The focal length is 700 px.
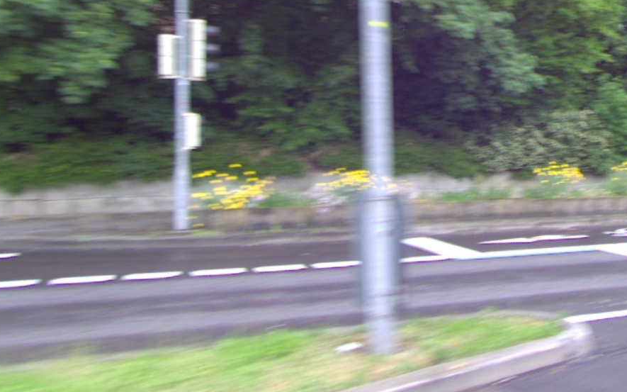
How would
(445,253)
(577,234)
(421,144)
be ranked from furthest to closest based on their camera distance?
(421,144), (577,234), (445,253)

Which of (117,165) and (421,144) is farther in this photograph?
(421,144)

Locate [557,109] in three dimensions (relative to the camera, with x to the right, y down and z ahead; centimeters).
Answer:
(598, -201, 1648)

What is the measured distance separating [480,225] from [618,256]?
3.12 metres

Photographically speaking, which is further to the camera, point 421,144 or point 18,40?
point 421,144

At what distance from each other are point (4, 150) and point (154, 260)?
265 inches

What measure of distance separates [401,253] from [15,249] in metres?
5.07

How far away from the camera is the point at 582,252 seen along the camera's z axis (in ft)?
29.7

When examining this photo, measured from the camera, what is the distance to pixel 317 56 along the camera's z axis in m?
14.8

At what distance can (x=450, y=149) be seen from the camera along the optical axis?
15976 millimetres

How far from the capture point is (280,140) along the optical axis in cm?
1523

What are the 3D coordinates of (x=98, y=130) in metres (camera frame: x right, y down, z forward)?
(-4.11, -1.26, 14.49)

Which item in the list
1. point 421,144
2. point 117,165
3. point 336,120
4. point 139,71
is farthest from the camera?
point 421,144

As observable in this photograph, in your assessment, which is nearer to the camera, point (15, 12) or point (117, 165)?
point (15, 12)

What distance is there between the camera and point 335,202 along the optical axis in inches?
441

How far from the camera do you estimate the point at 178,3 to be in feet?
43.8

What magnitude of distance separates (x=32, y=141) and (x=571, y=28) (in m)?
11.8

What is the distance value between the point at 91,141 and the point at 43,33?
2175mm

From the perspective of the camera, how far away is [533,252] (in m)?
9.08

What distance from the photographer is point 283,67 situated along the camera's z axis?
1439cm

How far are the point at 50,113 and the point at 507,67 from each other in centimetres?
842

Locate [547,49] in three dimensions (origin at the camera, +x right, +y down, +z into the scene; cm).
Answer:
(546, -326, 1566)

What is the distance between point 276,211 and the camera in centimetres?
1100
